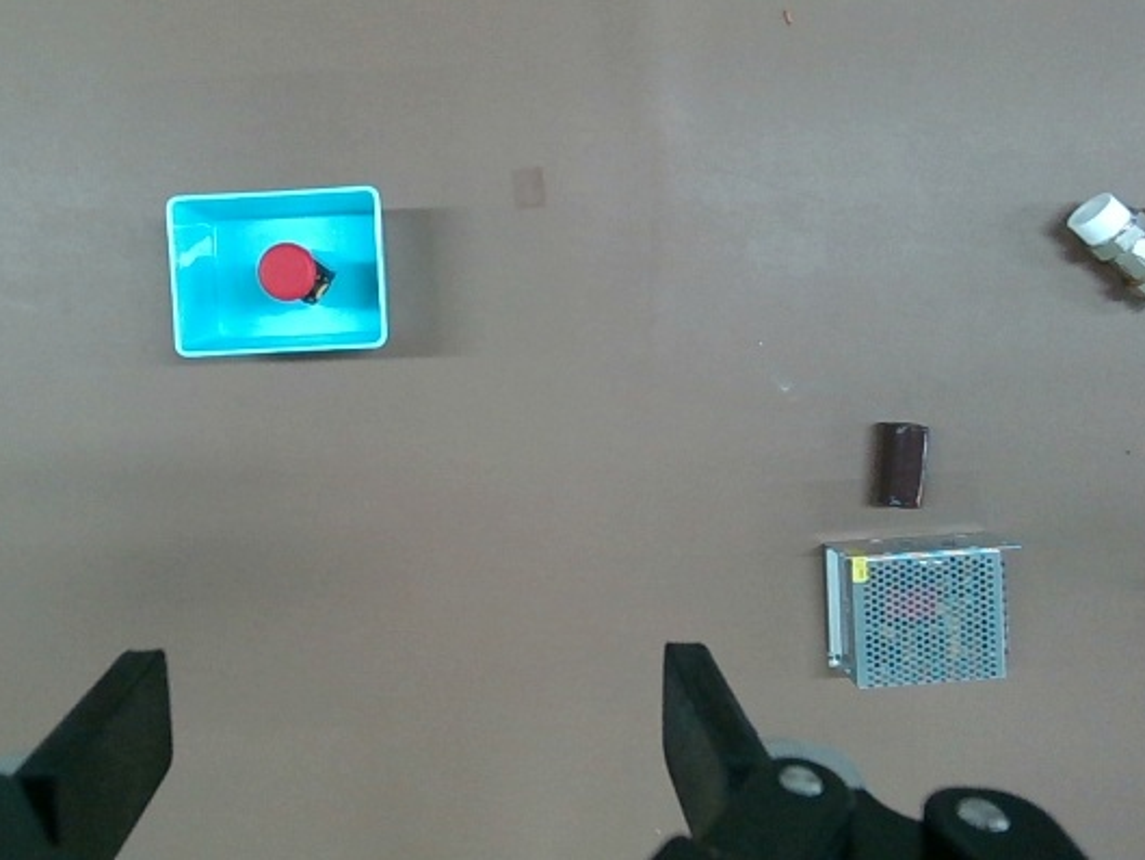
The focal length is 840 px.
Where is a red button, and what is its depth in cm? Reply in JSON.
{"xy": [286, 274], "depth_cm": 55.4}
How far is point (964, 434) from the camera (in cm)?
63.8
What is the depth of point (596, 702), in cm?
65.0
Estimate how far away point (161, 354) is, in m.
0.638
